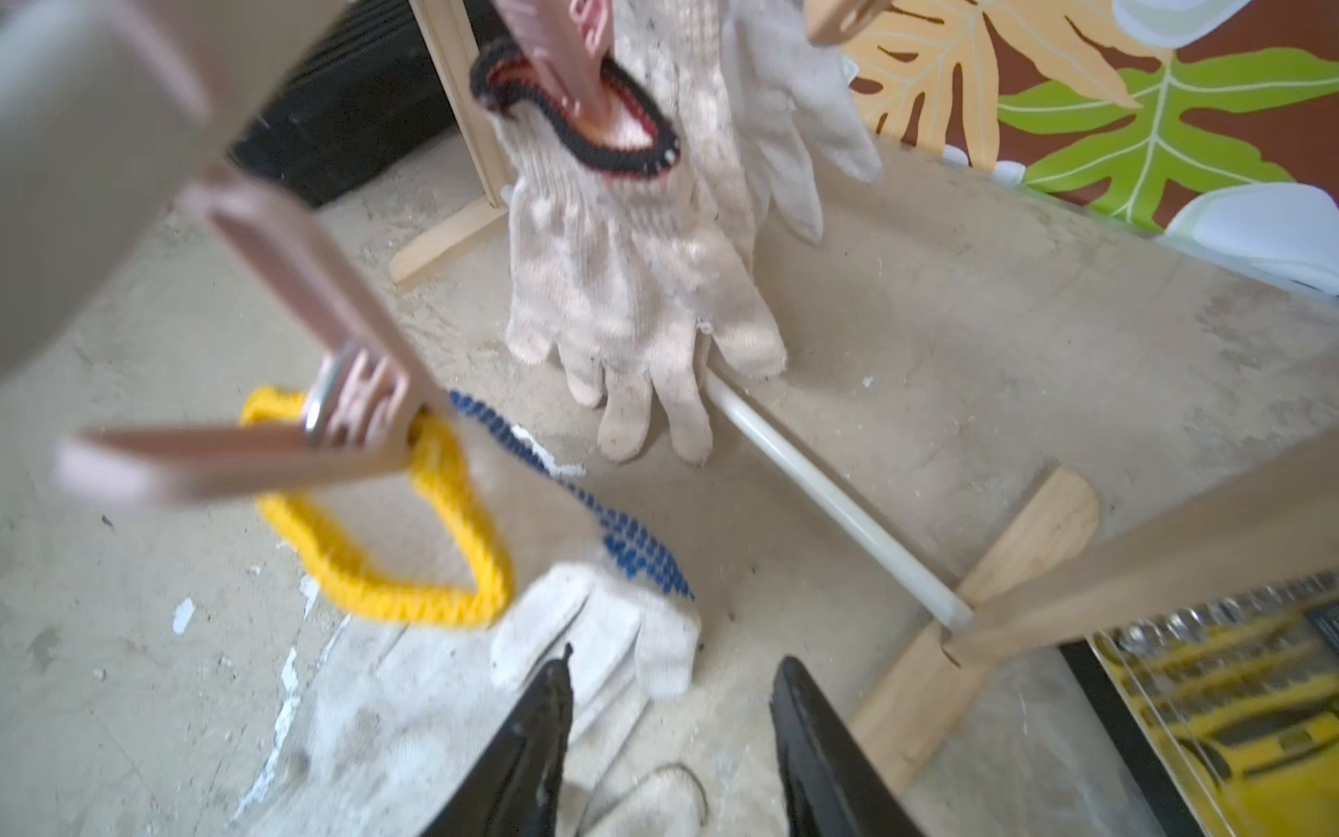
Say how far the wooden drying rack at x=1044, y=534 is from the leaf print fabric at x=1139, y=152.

30.8 cm

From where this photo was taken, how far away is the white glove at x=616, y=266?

19.1 cm

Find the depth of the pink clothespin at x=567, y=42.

10.6 cm

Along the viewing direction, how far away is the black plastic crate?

39.2 cm

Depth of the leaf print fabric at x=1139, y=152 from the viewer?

35.2 cm

